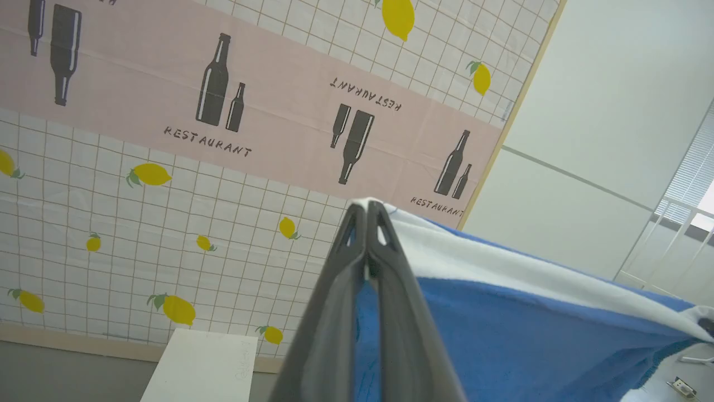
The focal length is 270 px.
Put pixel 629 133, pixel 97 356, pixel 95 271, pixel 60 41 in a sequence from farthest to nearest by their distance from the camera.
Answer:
pixel 629 133 > pixel 97 356 > pixel 95 271 > pixel 60 41

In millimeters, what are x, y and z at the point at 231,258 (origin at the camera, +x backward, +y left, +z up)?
(-672, 306, -169)

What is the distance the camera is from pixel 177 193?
59.3 cm

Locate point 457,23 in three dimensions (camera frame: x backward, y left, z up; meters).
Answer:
(-0.610, -0.232, 0.376)

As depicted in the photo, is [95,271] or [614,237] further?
[614,237]

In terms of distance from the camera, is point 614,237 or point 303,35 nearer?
point 303,35

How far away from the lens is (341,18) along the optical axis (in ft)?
1.82

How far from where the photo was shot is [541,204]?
1079 mm

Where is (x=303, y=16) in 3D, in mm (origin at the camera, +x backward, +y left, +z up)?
(-538, 102, 345)

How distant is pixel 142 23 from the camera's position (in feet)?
1.58

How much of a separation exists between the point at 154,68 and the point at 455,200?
2.492ft

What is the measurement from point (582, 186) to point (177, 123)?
1420 mm

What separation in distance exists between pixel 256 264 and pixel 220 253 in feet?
0.30

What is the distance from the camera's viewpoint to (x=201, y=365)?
25.21 inches

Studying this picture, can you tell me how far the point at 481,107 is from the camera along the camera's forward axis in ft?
2.27

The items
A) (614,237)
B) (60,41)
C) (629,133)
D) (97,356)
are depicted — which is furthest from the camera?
(614,237)

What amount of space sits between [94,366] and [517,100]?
1.31m

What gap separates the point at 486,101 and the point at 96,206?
0.93m

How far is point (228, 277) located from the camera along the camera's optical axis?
686mm

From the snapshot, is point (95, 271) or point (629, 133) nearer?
point (95, 271)

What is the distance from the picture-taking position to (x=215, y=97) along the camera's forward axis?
0.55 m

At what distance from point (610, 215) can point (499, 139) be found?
935 millimetres

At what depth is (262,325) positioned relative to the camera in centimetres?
75.8
